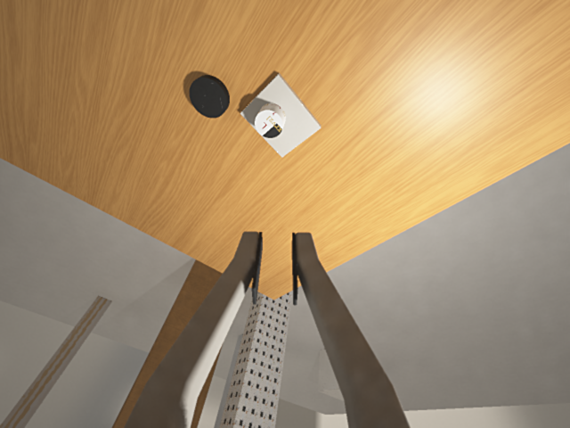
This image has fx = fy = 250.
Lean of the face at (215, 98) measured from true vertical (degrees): 90
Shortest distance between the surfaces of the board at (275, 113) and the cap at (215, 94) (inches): 0.8
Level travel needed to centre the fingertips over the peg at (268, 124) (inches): 2.4
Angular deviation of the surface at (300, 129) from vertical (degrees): 90
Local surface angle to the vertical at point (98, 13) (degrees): 90
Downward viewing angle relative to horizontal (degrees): 47
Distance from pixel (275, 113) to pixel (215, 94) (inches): 3.7
